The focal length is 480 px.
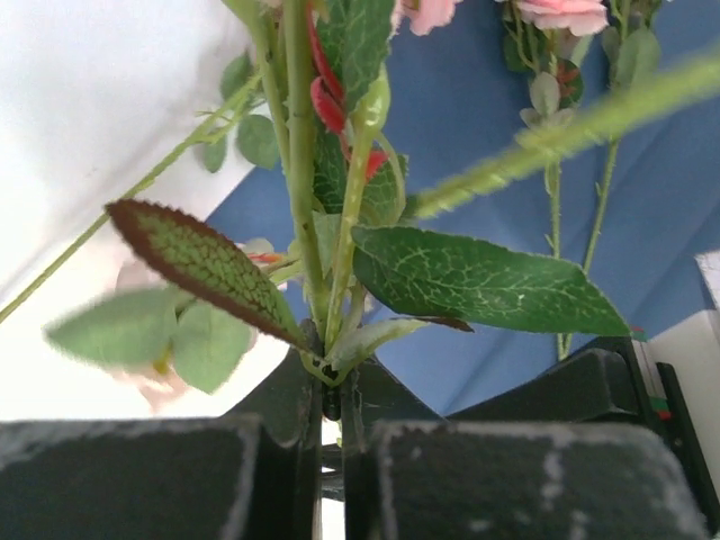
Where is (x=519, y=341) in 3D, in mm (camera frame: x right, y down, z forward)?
(152, 69, 471)

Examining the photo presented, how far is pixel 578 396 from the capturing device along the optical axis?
15.1cm

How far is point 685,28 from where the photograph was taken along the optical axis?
50.1 cm

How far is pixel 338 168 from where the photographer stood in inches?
4.05

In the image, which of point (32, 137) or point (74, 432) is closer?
point (74, 432)

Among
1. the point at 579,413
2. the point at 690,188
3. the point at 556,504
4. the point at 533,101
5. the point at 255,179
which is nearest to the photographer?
the point at 556,504

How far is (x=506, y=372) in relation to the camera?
0.47 metres

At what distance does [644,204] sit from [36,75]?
54.6 centimetres

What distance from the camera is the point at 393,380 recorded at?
0.10 m

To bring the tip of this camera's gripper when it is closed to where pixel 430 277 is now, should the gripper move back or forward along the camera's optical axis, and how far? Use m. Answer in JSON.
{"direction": "back", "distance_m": 0.052}

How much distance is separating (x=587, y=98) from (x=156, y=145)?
381 millimetres

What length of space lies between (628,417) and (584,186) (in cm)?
37.9

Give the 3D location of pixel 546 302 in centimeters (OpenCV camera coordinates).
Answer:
(3.5, 0.6, 9.2)

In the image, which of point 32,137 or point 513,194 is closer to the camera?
point 32,137

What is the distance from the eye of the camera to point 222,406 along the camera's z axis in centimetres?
36.6

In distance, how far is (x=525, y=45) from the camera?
0.40 meters

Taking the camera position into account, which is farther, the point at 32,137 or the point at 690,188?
the point at 690,188

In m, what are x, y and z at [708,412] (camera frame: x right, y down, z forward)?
(0.097, 0.040, 0.138)

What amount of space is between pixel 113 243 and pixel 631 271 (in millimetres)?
497

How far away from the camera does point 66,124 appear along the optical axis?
29.6 cm

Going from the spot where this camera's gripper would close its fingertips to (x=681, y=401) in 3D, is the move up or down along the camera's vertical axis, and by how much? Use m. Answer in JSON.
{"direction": "down", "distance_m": 0.020}

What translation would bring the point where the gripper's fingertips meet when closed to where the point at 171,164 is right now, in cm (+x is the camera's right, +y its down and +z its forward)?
(-12.1, -9.0, 17.6)

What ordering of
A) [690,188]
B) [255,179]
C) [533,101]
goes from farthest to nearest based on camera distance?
[690,188] → [533,101] → [255,179]

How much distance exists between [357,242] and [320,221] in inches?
0.53

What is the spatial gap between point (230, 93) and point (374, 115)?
26.5cm

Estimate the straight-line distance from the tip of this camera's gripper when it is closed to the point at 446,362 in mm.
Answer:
307

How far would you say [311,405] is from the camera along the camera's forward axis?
8.3 centimetres
